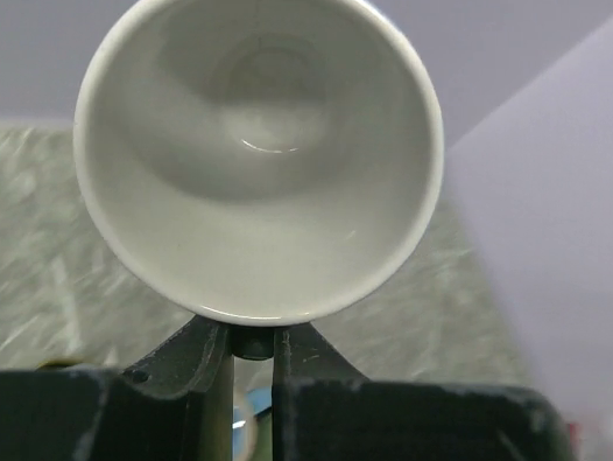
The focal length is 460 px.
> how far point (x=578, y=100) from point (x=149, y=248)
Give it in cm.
approx. 75.9 cm
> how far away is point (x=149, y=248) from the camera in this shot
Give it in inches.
approx. 4.0 in
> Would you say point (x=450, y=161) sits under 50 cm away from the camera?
no
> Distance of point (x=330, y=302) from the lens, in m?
approx. 0.102 m
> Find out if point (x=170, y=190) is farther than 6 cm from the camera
yes
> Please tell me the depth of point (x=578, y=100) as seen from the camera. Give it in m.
approx. 0.692 m
